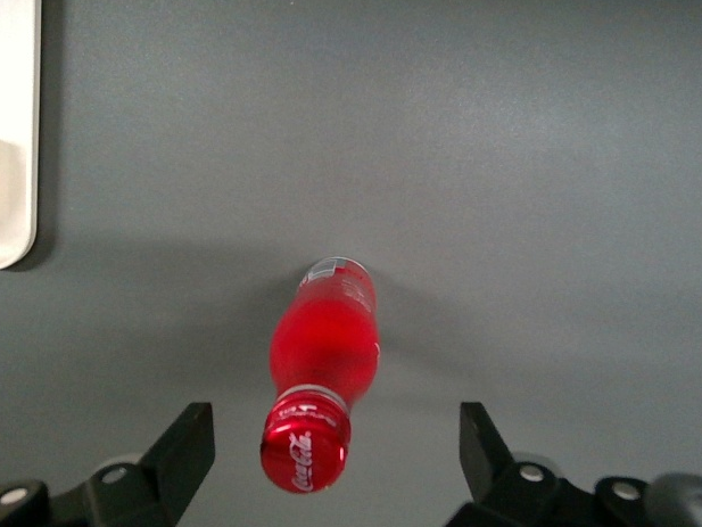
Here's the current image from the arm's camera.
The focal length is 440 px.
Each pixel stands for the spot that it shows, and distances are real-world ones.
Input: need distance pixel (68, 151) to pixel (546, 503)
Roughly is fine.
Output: 323 millimetres
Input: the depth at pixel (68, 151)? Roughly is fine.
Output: 286 millimetres
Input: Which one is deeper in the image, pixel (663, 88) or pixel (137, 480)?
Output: pixel (663, 88)
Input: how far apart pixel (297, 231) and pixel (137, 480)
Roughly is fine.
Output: 212 millimetres
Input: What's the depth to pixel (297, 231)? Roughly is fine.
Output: 299 millimetres
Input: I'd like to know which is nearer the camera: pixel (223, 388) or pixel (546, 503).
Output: pixel (546, 503)
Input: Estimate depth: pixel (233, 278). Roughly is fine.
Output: 304 millimetres
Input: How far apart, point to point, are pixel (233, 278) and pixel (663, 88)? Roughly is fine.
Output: 315 millimetres
